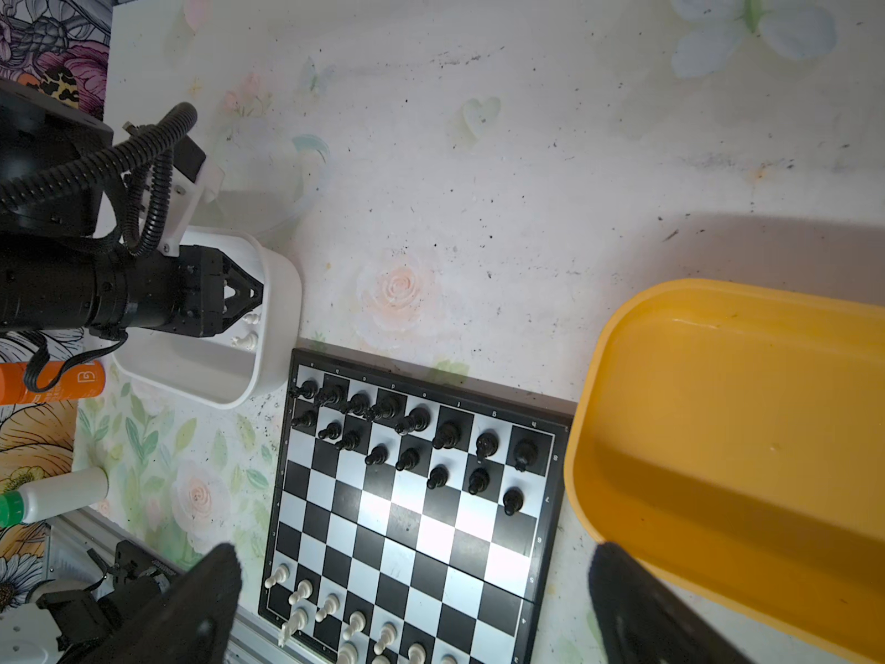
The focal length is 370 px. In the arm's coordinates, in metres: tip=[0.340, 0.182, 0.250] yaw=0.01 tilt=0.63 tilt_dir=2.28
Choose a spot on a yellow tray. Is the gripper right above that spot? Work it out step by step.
Yellow tray: pixel (757, 431)
Spot straight below the gripper: (529, 418)
Offset right in the image ≈ 0.146 m
Offset up in the image ≈ 0.001 m
Image right, in the arm's axes = (cos(yaw), sin(yaw)) = (cos(0.01), sin(0.01)) = (1.000, 0.010)
Image up, in the arm's axes = (-sin(yaw), cos(yaw)) = (-0.010, 1.000)
Move = offset right · image right + offset up · image up = 0.146 · (1.000, 0.010) + 0.001 · (-0.010, 1.000) = (0.146, 0.002) m
Goal = tip + move = (0.340, 0.182) + (0.146, 0.002) = (0.486, 0.184) m
Length of the move = √(0.146² + 0.002²) = 0.146 m
Lined up (within 0.02 m)? 0.146 ≥ 0.02, so no
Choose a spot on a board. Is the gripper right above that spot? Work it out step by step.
Board: pixel (411, 523)
Spot straight below the gripper: (529, 418)
Offset right in the image ≈ -0.104 m
Offset up in the image ≈ -0.095 m
Image right, in the arm's axes = (cos(yaw), sin(yaw)) = (cos(0.01), sin(0.01)) = (1.000, 0.010)
Image up, in the arm's axes = (-sin(yaw), cos(yaw)) = (-0.010, 1.000)
Move = offset right · image right + offset up · image up = -0.104 · (1.000, 0.010) + (-0.095) · (-0.010, 1.000) = (-0.103, -0.096) m
Goal = tip + move = (0.340, 0.182) + (-0.103, -0.096) = (0.237, 0.086) m
Length of the move = √((-0.103)² + (-0.096)²) = 0.141 m
Lined up (within 0.02 m)? 0.141 ≥ 0.02, so no
